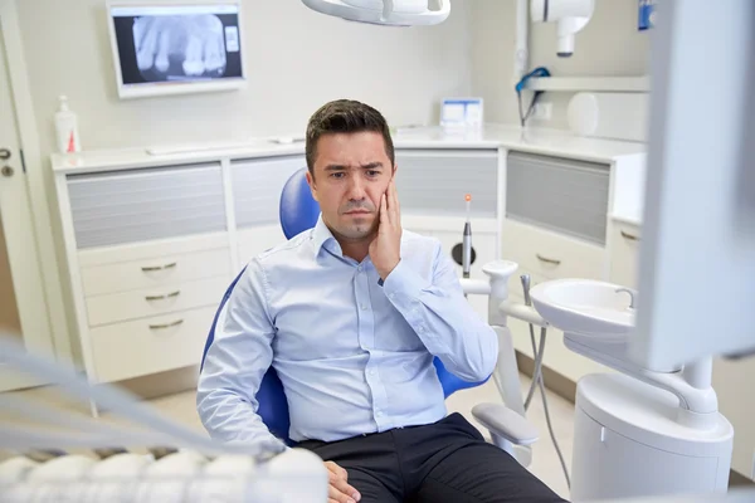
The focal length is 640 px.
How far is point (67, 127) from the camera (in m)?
2.85
